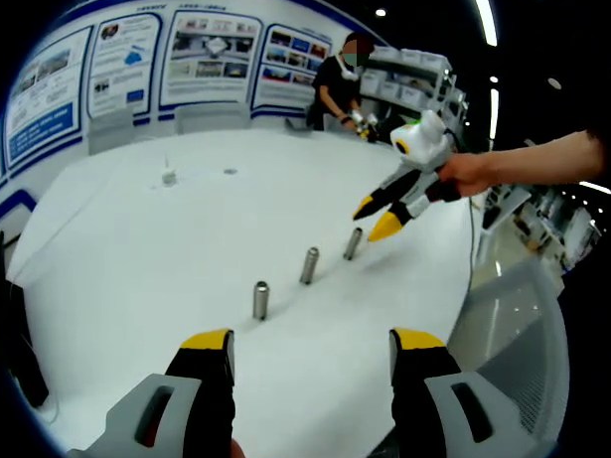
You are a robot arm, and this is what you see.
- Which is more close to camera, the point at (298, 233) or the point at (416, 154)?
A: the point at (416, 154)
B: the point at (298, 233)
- A
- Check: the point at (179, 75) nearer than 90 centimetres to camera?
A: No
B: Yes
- A
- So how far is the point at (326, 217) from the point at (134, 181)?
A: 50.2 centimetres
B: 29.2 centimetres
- A
